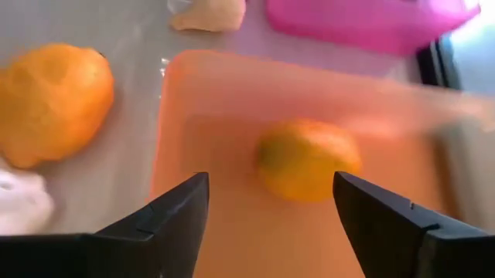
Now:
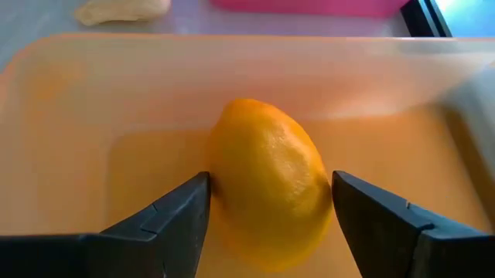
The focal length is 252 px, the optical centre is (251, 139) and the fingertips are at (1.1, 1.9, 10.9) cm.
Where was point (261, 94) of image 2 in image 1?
[299, 104]
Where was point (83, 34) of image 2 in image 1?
[198, 51]
